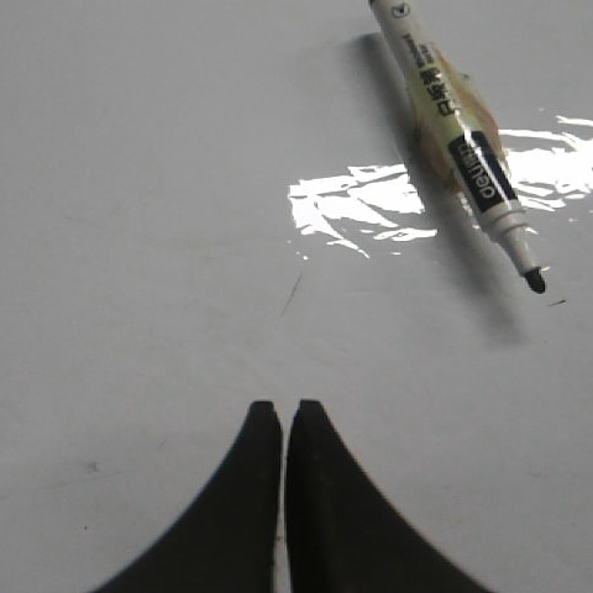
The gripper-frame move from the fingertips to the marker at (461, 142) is 6.2 centimeters to the right, 4.0 centimeters up and 11.3 centimeters forward.
